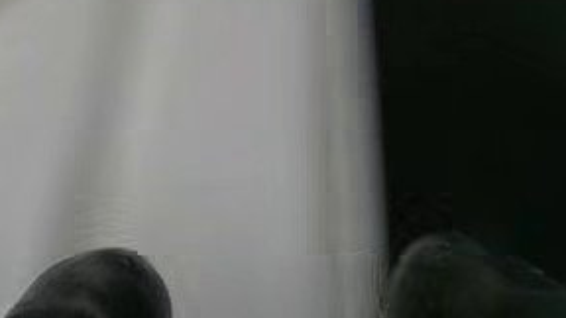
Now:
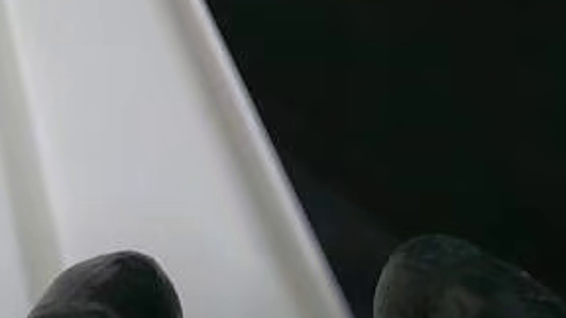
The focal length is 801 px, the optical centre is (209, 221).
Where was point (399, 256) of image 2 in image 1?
on the gripper
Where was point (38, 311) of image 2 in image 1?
on the gripper
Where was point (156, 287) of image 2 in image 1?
on the gripper
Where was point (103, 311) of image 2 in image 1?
on the gripper
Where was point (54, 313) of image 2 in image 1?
on the gripper
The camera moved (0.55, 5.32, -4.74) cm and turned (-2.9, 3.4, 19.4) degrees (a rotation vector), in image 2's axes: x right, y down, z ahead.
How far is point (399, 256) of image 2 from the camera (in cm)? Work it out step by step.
Match in image 1: it moves with the camera, so can't triangulate
Depth ≈ 9.7 cm
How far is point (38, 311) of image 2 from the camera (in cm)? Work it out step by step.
Match in image 1: it moves with the camera, so can't triangulate
Depth ≈ 7.9 cm
